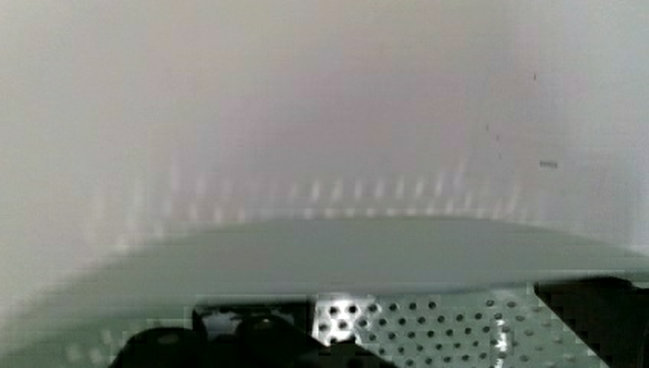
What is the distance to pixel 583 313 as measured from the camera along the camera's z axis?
0.14 meters

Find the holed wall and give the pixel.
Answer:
[427,328]

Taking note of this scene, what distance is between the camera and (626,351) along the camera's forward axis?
0.396ft

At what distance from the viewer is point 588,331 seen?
140 millimetres

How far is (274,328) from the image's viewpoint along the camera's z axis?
0.335 feet

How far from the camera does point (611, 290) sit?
0.13m

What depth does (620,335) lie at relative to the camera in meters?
0.12

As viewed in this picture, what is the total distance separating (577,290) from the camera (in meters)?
0.15
